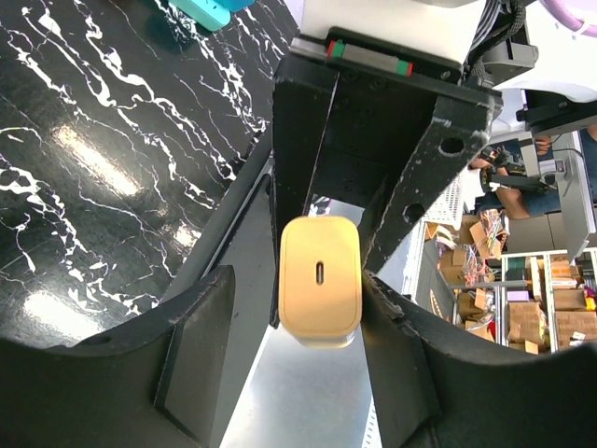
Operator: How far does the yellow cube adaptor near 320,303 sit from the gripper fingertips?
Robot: It's 0.031 metres.
